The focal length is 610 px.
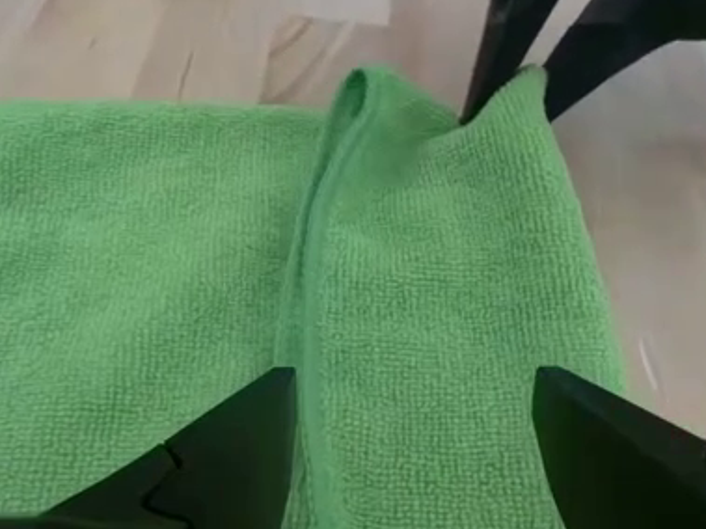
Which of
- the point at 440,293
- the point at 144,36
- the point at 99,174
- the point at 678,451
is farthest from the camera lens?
the point at 144,36

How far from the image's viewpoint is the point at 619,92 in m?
0.25

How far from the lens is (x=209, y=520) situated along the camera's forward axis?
6.2cm

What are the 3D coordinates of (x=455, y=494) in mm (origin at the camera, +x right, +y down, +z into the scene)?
(27, 61, 157)

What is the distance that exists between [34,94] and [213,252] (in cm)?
9.6

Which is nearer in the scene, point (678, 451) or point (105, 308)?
point (678, 451)

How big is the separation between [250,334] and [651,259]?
139 millimetres

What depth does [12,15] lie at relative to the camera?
0.798 feet

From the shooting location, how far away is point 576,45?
213 mm

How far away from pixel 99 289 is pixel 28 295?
2.0cm

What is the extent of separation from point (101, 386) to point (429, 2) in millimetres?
208

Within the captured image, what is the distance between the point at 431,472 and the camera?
0.16 m

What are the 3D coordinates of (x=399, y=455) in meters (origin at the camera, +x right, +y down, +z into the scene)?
(0.013, 0.051, 0.160)

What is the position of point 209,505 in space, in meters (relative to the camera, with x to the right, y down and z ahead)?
(-0.015, 0.025, 0.062)

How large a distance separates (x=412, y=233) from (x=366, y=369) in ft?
0.17

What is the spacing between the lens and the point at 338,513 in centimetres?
15.0

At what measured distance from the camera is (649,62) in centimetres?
26.2

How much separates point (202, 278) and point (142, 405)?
0.04 metres

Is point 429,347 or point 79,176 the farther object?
point 79,176

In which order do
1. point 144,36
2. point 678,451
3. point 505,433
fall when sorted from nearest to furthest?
point 678,451 < point 505,433 < point 144,36

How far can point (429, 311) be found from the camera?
183mm

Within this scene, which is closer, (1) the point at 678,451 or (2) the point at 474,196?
(1) the point at 678,451

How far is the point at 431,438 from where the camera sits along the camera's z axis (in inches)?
6.43
